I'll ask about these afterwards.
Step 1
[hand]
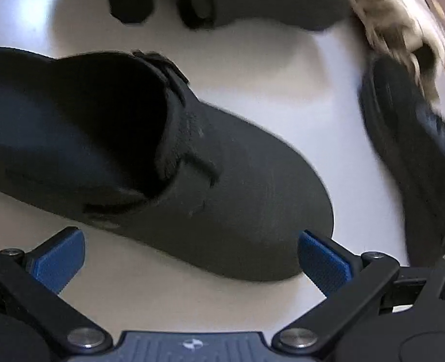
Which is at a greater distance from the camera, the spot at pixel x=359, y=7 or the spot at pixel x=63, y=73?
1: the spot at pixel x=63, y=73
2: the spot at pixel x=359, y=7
2
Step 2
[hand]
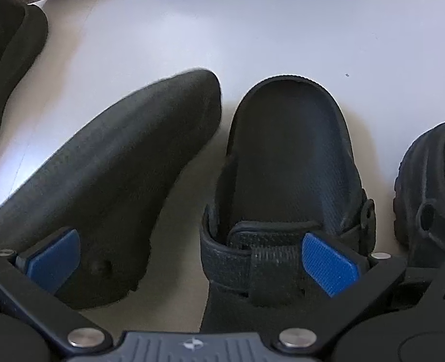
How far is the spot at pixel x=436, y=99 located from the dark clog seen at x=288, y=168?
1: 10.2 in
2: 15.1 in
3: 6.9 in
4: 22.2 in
3
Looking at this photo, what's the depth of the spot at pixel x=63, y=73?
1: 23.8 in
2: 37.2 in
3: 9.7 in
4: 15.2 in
4
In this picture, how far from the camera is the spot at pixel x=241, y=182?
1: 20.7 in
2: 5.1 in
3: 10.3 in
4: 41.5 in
3
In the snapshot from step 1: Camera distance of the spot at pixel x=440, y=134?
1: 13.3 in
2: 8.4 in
1
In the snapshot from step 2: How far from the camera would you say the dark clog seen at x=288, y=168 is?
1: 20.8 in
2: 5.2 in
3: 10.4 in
3
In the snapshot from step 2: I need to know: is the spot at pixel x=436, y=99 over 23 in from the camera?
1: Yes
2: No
2
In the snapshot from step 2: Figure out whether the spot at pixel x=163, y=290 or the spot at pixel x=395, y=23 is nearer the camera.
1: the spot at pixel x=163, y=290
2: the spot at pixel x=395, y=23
1
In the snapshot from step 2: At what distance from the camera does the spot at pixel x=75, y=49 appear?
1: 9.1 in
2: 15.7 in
2
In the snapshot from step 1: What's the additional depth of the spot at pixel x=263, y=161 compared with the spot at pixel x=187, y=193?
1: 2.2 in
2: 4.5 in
1
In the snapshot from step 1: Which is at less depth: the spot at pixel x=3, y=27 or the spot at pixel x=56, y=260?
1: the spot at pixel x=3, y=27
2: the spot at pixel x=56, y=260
2
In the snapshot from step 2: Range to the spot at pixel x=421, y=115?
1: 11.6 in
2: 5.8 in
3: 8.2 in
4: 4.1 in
1
